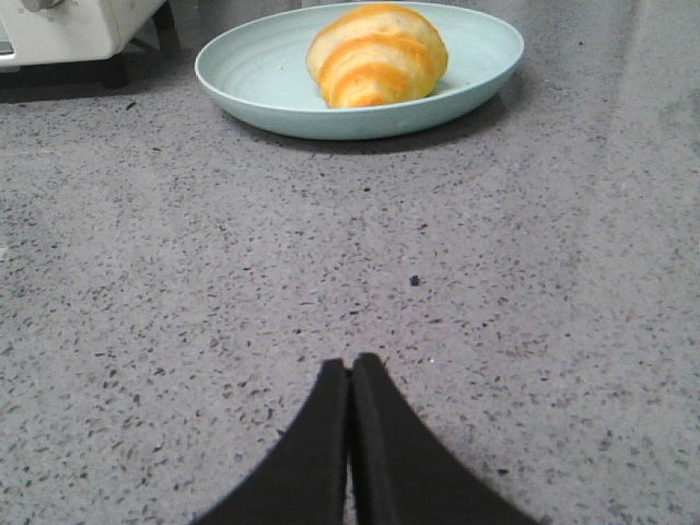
### Work out how far the pale green plate at x=272, y=89 is from the camera's viewpoint. Answer in centimetres.
about 35 cm

### Work out how far the golden-orange bread at x=378, y=54 is from the camera's viewpoint. Answer in centimetres.
about 29 cm

### Work out how far point x=189, y=172 is from the camera's viewpoint. Answer in centimetres.
about 28 cm

